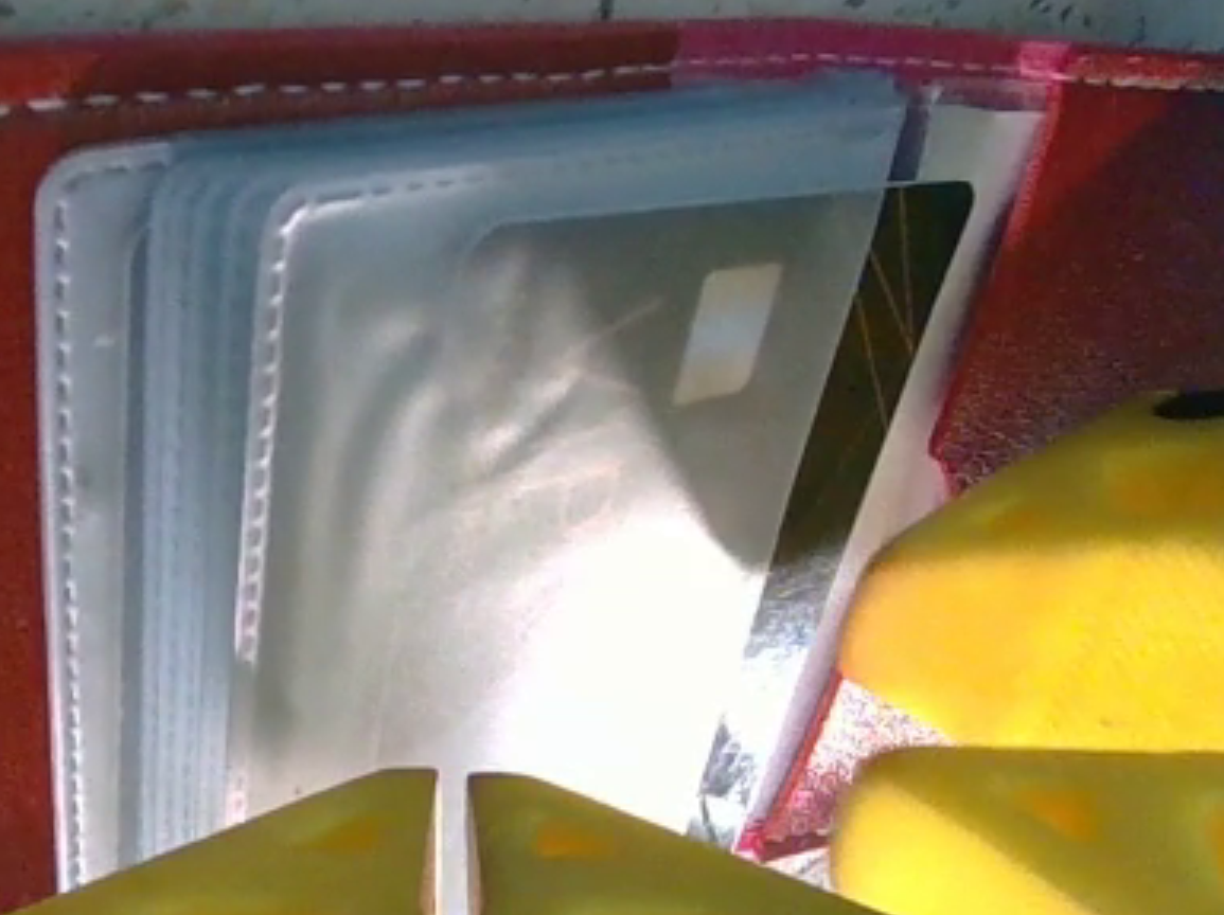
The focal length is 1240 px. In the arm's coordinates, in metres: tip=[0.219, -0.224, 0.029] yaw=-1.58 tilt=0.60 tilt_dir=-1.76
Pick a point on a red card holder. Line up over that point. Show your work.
Red card holder: at (1216, 208)
Going straight down, the gripper lands at: (396, 767)
Error right in the picture ≈ 0.108 m
Error up in the picture ≈ 0.021 m
Picture right, in the arm's axes = (cos(yaw), sin(yaw)) = (cos(-1.58), sin(-1.58)) = (-0.009, -1.000)
Picture up, in the arm's axes = (-sin(yaw), cos(yaw)) = (1.000, -0.009)
Move = error right × picture right + error up × picture up = 0.108 × (-0.009, -1.000) + 0.021 × (1.000, -0.009) = (0.020, -0.108) m
Goal = tip + move = (0.219, -0.224) + (0.020, -0.108) = (0.239, -0.332) m
Length of the move = √(0.020² + (-0.108)²) = 0.110 m
Lined up before the move (within 0.02 m)? 0.110 ≥ 0.02, so no
